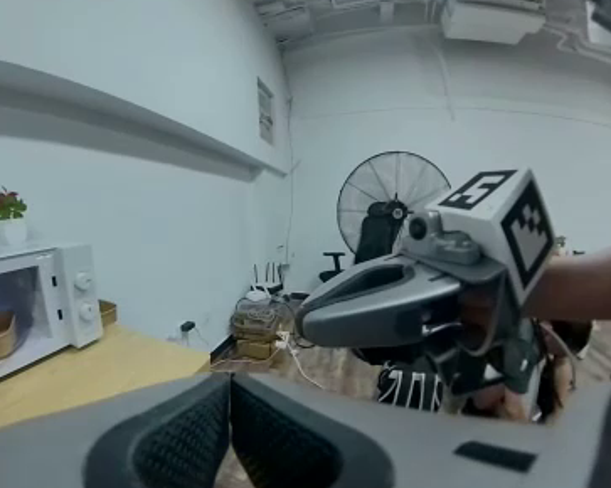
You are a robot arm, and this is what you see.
From where the camera stands, is pixel column 382, row 387 or pixel column 239, row 256 closer? Pixel column 382, row 387
Calculate the distance from pixel column 160, row 194 to the fan seen at column 393, row 199. Roughly is fine. 151cm
How far is pixel column 169, row 93 from me, looking through this camera? Roughly is fine. 93cm
Which of pixel column 132, row 162 or the fan seen at column 393, row 199 is the shorter distance from the camera? Pixel column 132, row 162
In this photo, does pixel column 44, row 137 lie less than 110cm from the point the shot was taken from? Yes
Looking at this photo, what's the depth of pixel column 160, row 194? Roughly is fine. 111cm
Checking: how far is pixel column 357, row 96 from my camera right now? Roughly is fine. 268cm
distance from pixel column 239, row 256 to pixel column 382, row 387? Roughly is fine. 137cm
